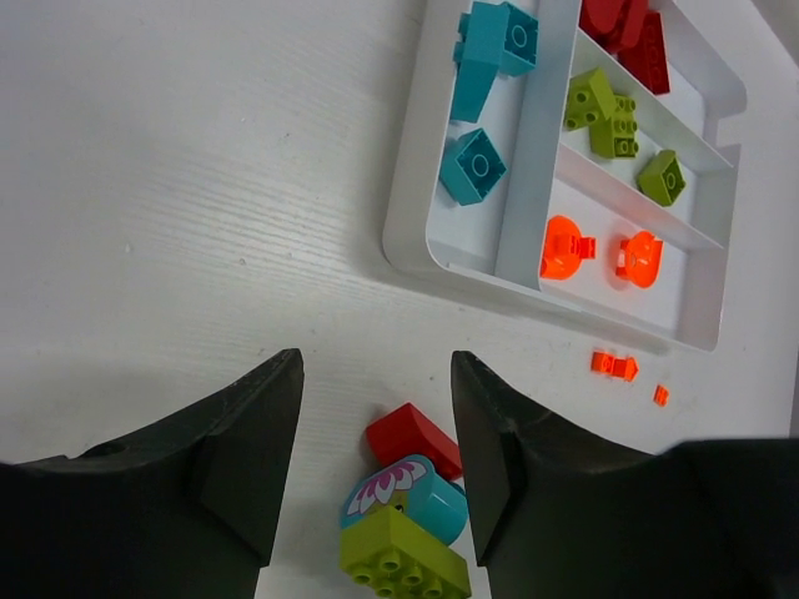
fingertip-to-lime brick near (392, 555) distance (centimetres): 11
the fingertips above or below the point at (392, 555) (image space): above
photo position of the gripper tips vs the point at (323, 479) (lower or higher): higher
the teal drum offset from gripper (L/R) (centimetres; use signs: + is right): +1
